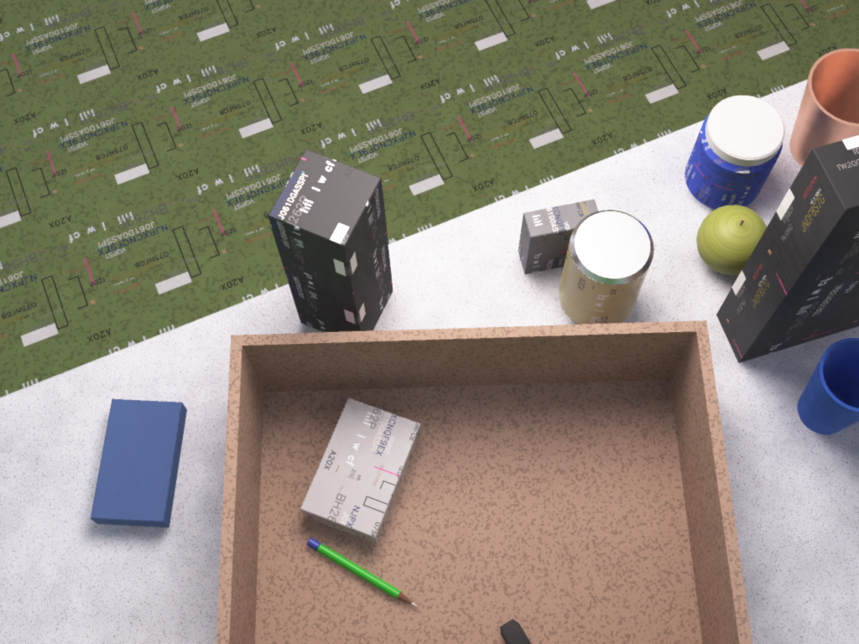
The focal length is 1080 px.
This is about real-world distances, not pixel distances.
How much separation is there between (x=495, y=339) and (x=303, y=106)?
116.3cm

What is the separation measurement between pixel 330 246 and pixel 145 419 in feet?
0.884

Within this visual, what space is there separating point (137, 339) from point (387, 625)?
99.4 cm

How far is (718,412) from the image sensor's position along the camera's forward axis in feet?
2.859

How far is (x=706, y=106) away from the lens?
1.944 metres

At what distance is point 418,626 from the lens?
921mm

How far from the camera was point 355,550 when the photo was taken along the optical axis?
94.8 cm

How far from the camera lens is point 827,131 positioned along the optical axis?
1.020m

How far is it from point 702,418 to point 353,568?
325 millimetres

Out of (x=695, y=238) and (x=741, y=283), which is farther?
(x=695, y=238)

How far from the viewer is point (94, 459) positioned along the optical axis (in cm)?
98.7

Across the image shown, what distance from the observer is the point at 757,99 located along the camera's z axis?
1.016 metres

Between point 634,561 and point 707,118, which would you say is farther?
point 707,118

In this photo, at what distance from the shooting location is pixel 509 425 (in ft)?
3.253

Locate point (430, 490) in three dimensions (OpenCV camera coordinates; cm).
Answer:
(0.1, 15.2, 96.8)

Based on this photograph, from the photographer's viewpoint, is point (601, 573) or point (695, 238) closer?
point (601, 573)

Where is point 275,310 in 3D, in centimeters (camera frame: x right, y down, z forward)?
(-14.9, -1.1, 104.3)
